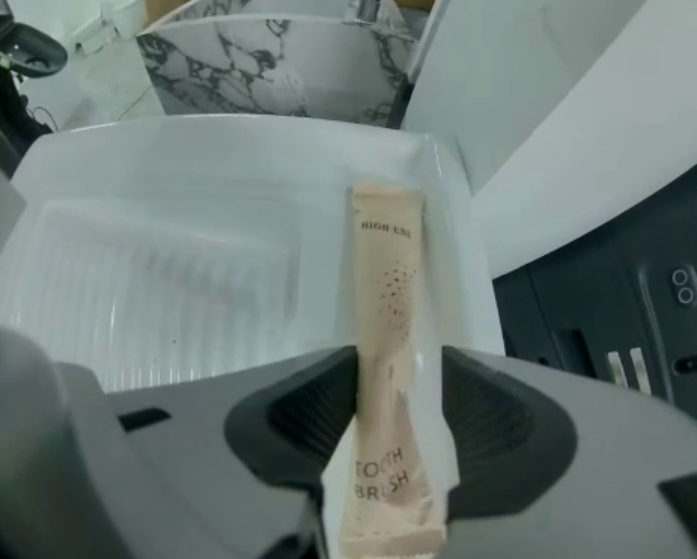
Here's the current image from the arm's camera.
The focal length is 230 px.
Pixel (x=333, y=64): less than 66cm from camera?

yep

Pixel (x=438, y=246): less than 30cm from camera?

yep

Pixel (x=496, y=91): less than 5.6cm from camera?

nope

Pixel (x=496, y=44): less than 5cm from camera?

nope

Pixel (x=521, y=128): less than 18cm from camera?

yep

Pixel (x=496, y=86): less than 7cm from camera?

nope

